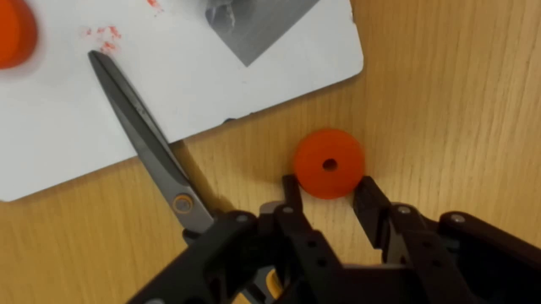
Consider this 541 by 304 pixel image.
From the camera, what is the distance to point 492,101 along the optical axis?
0.509 feet

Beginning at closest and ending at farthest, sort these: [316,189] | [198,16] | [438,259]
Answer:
[438,259] → [198,16] → [316,189]

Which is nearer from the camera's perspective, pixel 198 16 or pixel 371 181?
pixel 198 16

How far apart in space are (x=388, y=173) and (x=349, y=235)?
0.136 ft

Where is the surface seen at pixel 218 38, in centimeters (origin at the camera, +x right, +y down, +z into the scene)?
(-2.4, -5.2, 13.8)

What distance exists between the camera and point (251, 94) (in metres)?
0.146

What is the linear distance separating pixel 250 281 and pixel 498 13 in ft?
0.529

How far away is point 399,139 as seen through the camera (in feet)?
0.523

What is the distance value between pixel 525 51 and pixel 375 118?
0.250ft

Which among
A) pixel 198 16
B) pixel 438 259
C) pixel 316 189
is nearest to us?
pixel 438 259

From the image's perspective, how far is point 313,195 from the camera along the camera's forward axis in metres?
0.158

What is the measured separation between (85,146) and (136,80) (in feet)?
0.142

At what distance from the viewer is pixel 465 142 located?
16.1 centimetres

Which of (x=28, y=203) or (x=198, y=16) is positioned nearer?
(x=198, y=16)

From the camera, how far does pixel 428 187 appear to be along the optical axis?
16.8cm

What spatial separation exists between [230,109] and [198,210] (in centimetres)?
5.3

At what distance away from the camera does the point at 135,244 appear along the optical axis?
17.5 cm

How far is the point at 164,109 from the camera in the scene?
5.77 inches

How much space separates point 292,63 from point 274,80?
0.012 meters

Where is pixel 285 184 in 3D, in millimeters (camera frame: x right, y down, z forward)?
(7, 15, 154)

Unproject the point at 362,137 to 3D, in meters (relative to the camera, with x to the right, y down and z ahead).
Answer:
(0.047, -0.009, 0.159)

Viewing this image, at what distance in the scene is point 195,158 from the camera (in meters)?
0.160
